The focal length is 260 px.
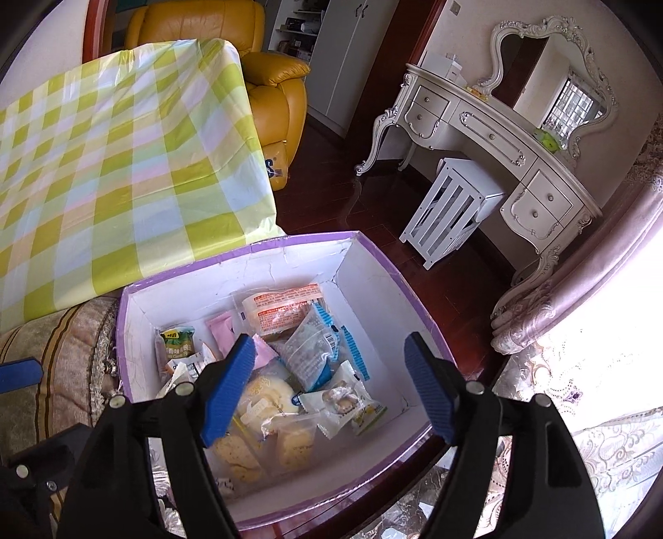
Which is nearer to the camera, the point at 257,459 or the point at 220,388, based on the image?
the point at 220,388

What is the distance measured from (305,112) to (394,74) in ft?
2.074

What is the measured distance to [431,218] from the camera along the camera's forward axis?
1.070 meters

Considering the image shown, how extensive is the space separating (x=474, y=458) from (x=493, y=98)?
166.0cm

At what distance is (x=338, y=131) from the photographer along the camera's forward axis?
182.6 cm

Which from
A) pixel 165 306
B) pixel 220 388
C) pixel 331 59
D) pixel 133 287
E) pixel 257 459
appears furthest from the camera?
pixel 331 59

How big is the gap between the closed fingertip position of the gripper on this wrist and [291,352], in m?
0.158

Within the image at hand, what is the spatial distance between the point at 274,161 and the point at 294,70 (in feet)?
1.481

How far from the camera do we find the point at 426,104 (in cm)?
100.1

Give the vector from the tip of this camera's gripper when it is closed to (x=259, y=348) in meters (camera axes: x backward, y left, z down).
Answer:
(-0.143, 0.081, 0.048)

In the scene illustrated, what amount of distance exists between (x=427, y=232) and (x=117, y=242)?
115.6 cm

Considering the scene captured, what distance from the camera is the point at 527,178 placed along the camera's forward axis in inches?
30.63

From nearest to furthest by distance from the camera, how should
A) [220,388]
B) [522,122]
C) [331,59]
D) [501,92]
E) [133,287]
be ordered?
1. [220,388]
2. [133,287]
3. [522,122]
4. [501,92]
5. [331,59]

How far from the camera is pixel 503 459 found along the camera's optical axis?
468 mm

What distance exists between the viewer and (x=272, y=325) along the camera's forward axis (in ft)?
0.975

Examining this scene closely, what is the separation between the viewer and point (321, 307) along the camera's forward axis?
33.2 centimetres

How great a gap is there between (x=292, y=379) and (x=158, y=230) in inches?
8.79

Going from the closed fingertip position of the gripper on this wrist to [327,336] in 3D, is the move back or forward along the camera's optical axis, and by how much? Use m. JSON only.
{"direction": "forward", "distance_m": 0.149}

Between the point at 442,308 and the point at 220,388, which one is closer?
the point at 220,388

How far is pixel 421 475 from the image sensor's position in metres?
0.604

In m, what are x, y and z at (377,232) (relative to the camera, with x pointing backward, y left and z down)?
(-1.271, -0.238, -0.206)

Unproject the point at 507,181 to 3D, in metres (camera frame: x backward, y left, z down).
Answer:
(-1.013, -0.903, -0.467)

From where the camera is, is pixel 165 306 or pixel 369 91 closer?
pixel 165 306

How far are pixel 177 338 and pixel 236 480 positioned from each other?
19.0 cm

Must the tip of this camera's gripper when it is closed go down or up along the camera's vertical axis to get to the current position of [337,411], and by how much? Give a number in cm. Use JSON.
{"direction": "down", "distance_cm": 11.7}

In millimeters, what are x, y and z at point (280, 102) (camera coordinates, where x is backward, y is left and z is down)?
(-893, 209, -722)

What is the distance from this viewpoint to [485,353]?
39.46 inches
